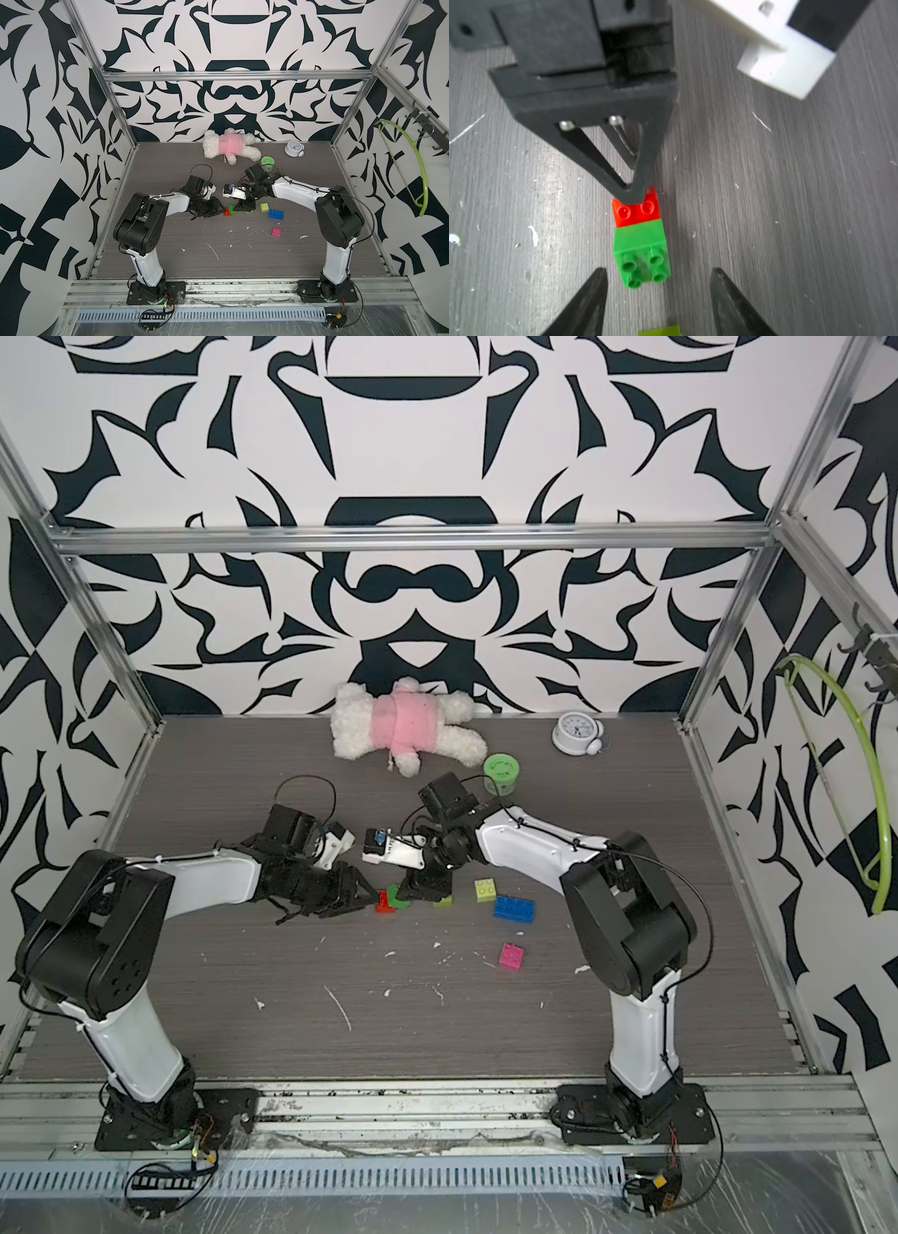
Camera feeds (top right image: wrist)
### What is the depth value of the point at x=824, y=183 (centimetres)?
17.3

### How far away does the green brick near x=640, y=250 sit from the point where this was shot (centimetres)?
10.9

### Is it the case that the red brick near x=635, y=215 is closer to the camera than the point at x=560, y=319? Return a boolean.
False

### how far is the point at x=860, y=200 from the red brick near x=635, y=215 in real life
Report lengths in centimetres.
19.4

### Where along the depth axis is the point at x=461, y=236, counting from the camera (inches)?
5.5

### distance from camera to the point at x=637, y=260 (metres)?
0.110

